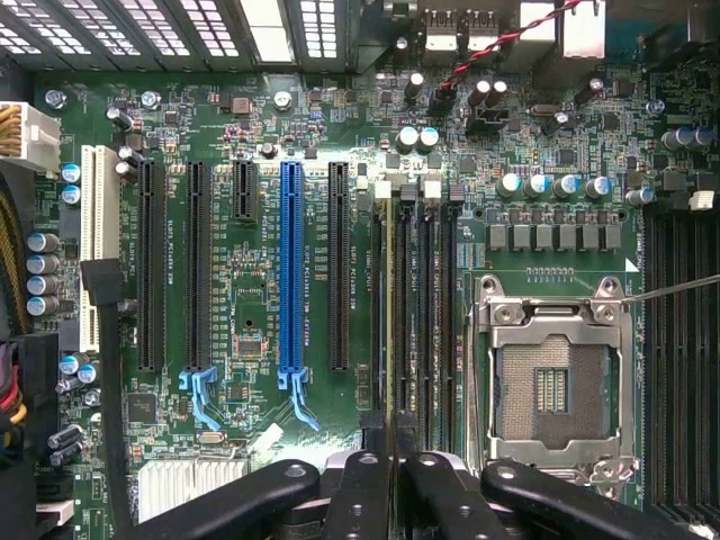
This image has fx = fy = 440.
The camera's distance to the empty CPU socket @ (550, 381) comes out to 0.198 m.
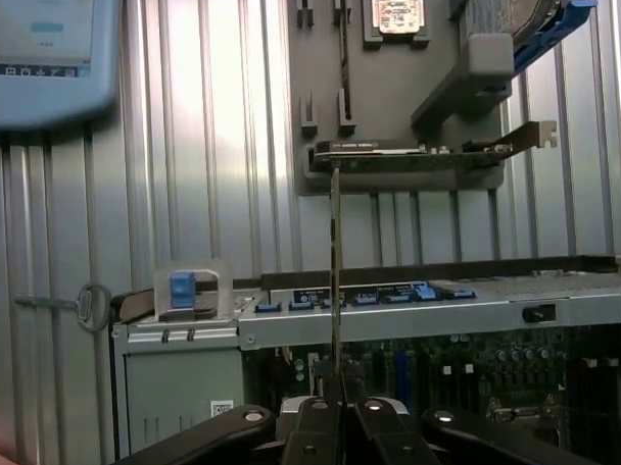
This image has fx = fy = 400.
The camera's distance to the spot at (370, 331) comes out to 0.225 m.
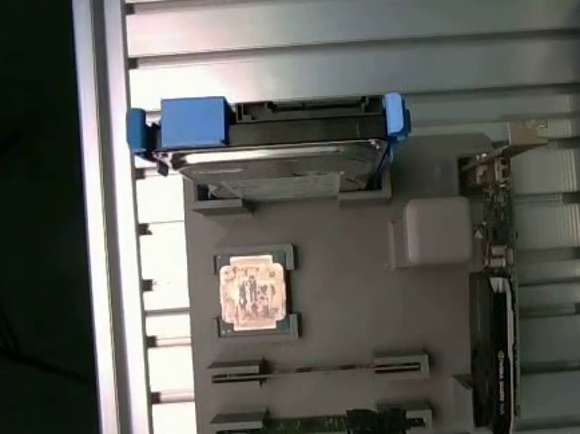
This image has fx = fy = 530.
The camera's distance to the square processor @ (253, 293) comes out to 0.351 m.
